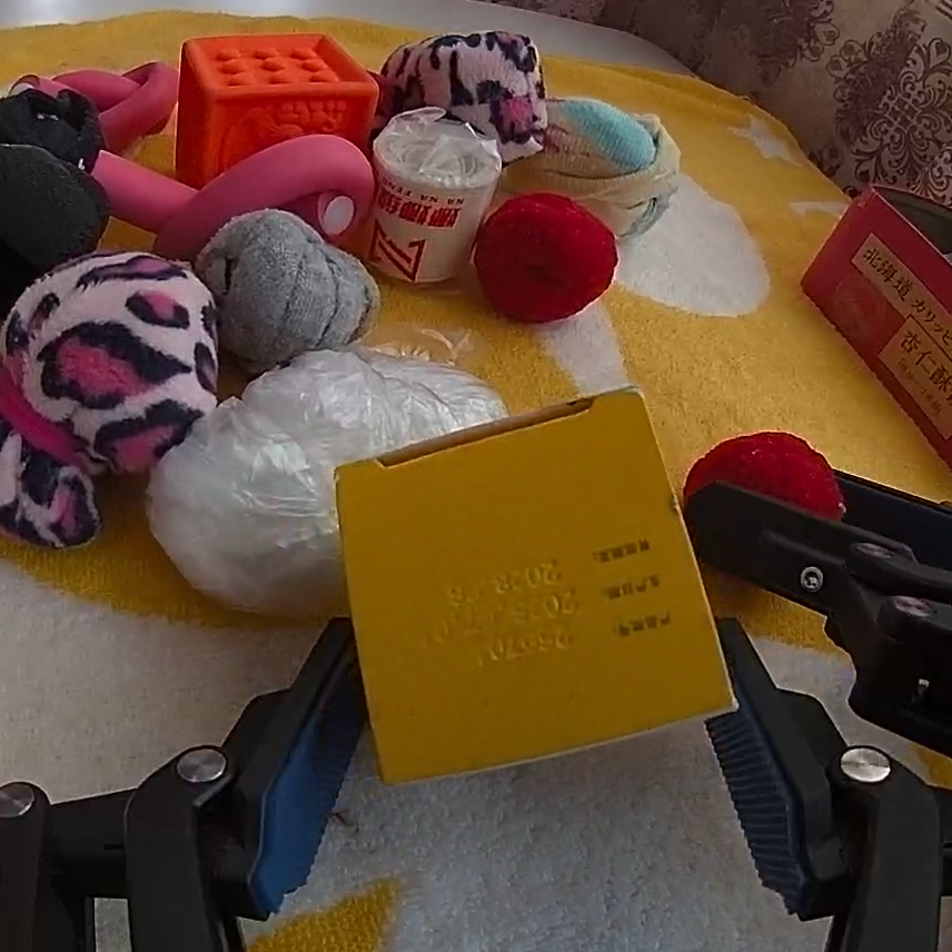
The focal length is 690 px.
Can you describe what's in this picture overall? Black and blue gripper jaws reach over a yellow and white fuzzy blanket, with a yellow box between them. Behind it are many small items, including leopard-print plush pieces, red balls, a crumpled clear plastic bag, an orange cube, a white cup with red print and a pink twisted object. A red box with Japanese writing sits at the right, near a patterned fabric surface.
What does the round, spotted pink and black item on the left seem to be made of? Soft plush fabric
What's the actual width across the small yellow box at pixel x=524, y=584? 4.6 centimetres
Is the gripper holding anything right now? Yes, it appears to be holding a yellow box between its two blue-padded jaws.
